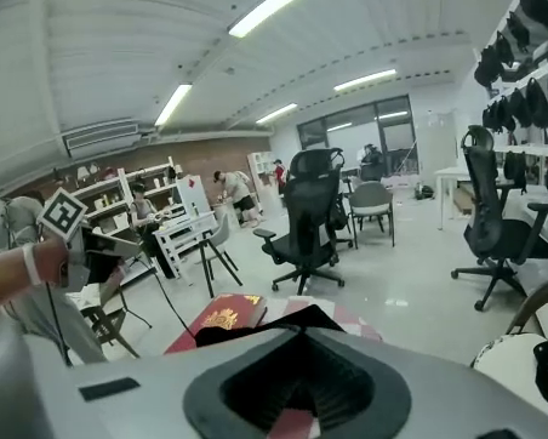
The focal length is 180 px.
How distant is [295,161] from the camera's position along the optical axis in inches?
41.91

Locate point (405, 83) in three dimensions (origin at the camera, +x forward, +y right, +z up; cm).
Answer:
(329.8, 307.0, 352.8)

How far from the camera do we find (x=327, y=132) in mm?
4994

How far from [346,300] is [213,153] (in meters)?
4.78

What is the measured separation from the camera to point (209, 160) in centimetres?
467.8

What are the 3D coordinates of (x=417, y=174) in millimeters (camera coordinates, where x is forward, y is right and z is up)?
(3766, 3595, 1267)

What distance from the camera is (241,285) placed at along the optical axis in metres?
1.95

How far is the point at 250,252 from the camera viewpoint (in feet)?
9.41

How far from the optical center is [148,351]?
1277mm

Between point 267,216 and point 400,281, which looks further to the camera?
point 267,216

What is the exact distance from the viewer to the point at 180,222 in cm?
244.2

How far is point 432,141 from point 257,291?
185.91 inches

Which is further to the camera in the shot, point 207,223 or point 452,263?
point 207,223

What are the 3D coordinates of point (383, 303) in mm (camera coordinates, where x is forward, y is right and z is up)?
(1086, 790, -610)

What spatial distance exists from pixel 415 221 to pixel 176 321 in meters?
3.37

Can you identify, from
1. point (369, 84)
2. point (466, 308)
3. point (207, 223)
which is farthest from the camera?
point (369, 84)

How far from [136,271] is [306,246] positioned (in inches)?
133.82

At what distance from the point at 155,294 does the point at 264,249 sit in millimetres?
1961

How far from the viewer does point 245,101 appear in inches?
153.32

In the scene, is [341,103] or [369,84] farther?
[341,103]

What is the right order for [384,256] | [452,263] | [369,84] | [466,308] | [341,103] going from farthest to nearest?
[341,103] → [369,84] → [384,256] → [452,263] → [466,308]

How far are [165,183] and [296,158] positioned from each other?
3.44 m

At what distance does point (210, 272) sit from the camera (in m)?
2.28
